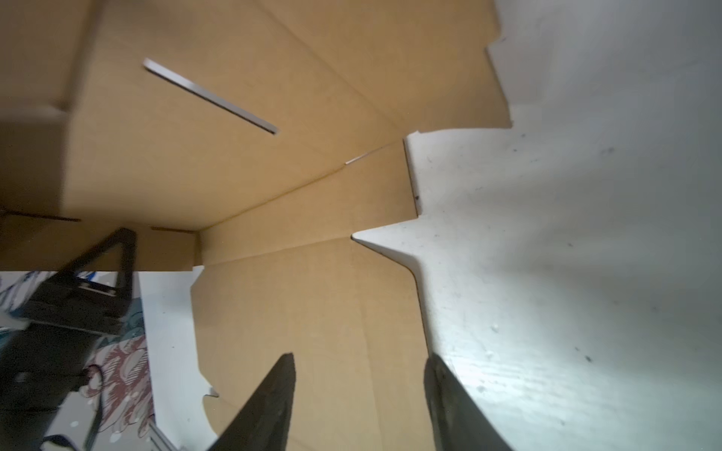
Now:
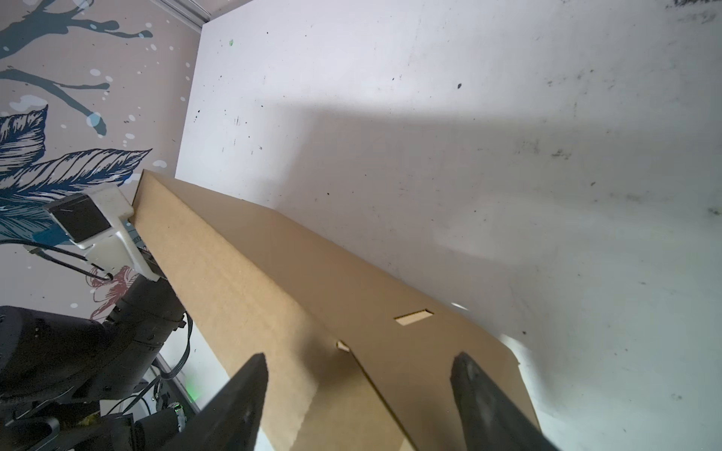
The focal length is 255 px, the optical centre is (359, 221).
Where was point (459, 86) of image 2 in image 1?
out of view
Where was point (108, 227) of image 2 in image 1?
moved
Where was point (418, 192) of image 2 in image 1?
hidden
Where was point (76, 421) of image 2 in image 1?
moved
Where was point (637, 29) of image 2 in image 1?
out of view
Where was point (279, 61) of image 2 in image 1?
hidden
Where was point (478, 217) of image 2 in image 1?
hidden
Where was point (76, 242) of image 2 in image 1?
moved
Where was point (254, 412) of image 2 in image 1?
on the gripper
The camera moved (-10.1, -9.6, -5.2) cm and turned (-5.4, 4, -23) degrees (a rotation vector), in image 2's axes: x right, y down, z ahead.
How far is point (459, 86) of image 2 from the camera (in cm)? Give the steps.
Match in image 1: out of view, so can't triangulate
Estimated depth ≈ 24.5 cm
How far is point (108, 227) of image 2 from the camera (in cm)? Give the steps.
Match in image 1: it moved, so can't triangulate
Estimated depth ≈ 22.2 cm
